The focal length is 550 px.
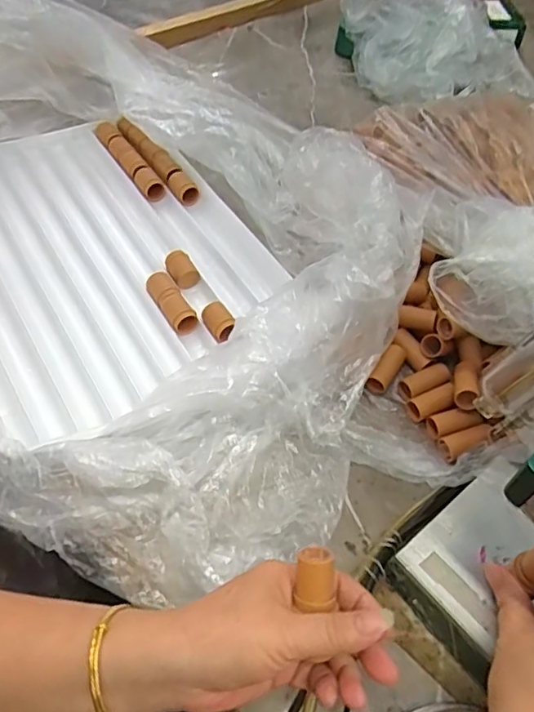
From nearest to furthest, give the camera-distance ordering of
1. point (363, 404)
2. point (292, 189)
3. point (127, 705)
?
point (127, 705), point (363, 404), point (292, 189)

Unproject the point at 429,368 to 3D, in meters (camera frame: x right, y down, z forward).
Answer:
(0.150, 0.012, 0.510)

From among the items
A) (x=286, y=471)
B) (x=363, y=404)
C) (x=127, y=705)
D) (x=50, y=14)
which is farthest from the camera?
(x=50, y=14)

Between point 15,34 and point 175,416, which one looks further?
point 15,34

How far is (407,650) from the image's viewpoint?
1.280 ft

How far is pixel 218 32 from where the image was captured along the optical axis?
83.1cm

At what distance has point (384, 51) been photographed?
79.7cm

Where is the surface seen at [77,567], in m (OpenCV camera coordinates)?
(-0.129, 0.144, 0.377)

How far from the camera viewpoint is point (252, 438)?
0.45 m

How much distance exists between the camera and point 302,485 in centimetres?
43.4

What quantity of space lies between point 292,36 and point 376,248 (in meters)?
0.63

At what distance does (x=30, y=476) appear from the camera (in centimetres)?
37.8

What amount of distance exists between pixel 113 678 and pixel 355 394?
0.845 ft

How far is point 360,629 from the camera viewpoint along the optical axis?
0.29 metres

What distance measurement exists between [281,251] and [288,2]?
53.8 centimetres

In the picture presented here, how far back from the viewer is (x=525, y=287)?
394mm

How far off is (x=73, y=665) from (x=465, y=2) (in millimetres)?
827

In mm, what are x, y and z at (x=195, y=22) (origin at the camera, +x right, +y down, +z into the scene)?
(-106, -493, 817)

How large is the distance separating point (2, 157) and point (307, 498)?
562 millimetres

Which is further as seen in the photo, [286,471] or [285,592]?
[286,471]

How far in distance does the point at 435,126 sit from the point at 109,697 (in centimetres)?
59.1

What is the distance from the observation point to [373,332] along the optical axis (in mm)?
451
